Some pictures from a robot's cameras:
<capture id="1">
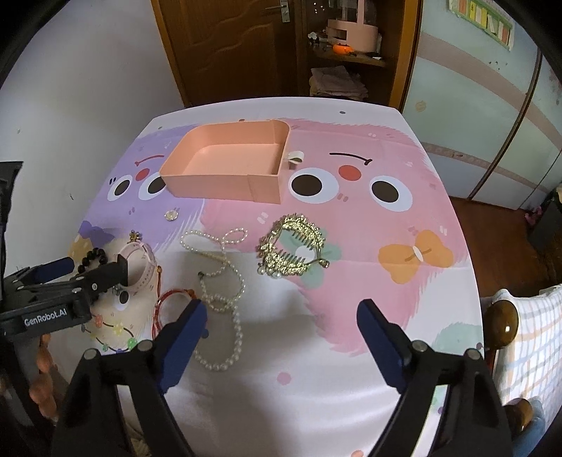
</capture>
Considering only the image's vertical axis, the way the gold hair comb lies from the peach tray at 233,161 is down.
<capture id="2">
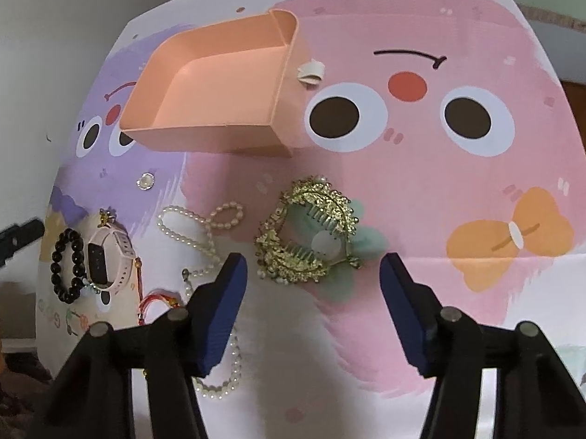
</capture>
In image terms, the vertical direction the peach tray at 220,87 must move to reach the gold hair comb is down.
